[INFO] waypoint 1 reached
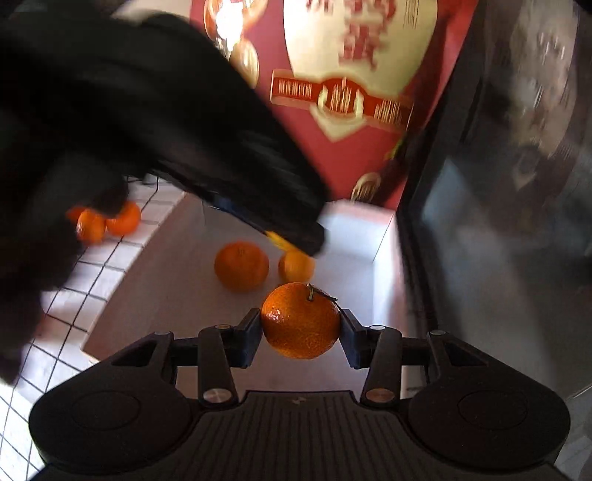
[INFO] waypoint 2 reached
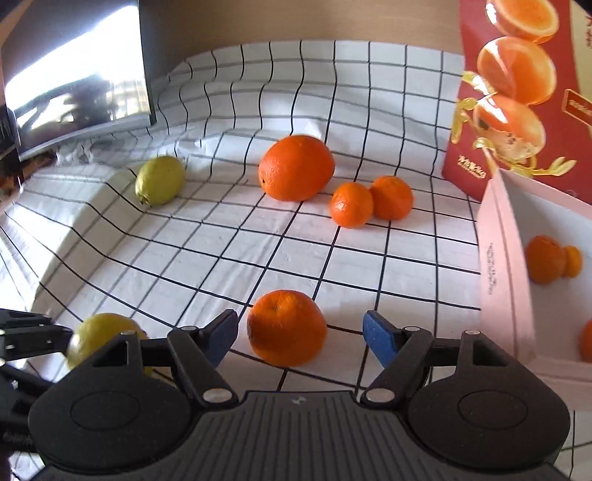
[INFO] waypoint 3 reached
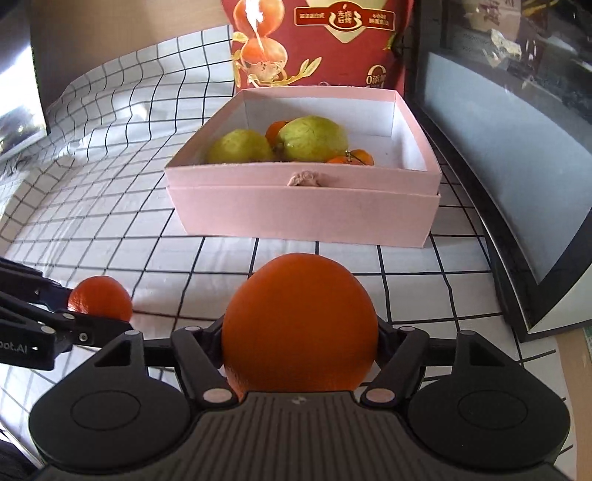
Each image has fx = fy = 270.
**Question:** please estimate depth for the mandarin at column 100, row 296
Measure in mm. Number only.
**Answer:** 136

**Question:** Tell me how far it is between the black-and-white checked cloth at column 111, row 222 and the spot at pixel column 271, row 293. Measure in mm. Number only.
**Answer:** 257

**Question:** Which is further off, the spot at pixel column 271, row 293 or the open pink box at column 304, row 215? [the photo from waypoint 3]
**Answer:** open pink box at column 304, row 215

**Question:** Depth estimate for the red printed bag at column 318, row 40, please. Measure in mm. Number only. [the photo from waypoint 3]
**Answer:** 261

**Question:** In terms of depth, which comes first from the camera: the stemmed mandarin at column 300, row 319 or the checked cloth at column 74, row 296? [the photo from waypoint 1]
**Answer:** stemmed mandarin

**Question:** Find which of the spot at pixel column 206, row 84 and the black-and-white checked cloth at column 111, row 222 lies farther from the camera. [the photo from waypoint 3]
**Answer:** spot at pixel column 206, row 84

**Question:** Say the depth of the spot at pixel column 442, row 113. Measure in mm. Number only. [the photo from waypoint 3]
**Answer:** 263

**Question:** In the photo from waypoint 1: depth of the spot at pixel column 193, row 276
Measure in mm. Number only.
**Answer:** 253

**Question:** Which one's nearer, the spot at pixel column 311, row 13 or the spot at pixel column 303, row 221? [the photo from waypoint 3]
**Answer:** spot at pixel column 303, row 221

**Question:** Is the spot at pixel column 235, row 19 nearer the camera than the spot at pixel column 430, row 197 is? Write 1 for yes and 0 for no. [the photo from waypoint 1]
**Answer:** 1

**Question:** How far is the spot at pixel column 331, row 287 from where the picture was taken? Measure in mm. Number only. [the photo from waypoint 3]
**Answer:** 100

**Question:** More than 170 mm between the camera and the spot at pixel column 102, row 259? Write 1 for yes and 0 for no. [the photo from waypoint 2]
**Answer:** 1

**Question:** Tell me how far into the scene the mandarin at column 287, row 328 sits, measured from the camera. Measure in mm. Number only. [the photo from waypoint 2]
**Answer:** 149

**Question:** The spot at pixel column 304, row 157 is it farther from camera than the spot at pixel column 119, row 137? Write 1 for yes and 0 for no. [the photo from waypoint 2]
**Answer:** 0

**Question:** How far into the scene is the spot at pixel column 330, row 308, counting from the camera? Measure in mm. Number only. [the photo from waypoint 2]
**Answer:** 201

